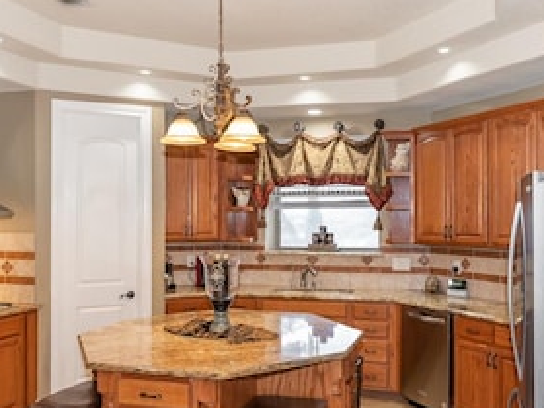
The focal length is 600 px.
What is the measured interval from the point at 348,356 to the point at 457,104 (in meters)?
2.77

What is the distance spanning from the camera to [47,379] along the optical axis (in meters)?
4.66

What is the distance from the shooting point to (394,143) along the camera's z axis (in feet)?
17.3

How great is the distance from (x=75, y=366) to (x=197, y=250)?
163 cm

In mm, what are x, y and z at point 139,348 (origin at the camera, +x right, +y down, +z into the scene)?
(-630, 697, 2917)

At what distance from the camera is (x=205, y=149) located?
561 centimetres

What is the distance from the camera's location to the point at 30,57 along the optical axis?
4.54 meters

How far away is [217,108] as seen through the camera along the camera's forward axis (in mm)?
3391

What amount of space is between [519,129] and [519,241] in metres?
1.71

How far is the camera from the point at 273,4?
156 inches

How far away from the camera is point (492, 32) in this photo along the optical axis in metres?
3.74

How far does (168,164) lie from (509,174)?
2.93m

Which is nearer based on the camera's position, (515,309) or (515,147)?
(515,309)

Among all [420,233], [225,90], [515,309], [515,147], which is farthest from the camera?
[420,233]

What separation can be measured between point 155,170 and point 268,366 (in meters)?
2.92

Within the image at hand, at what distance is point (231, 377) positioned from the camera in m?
2.44

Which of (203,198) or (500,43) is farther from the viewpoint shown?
(203,198)

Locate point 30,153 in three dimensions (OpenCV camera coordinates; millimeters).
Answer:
(-1831, -381, 4731)

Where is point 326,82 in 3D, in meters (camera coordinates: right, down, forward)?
(0.47, -1.02, 5.09)

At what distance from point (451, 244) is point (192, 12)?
2.62 metres

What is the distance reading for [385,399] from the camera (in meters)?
4.96

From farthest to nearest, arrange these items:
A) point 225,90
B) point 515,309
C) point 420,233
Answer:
point 420,233
point 225,90
point 515,309

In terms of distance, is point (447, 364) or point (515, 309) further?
point (447, 364)
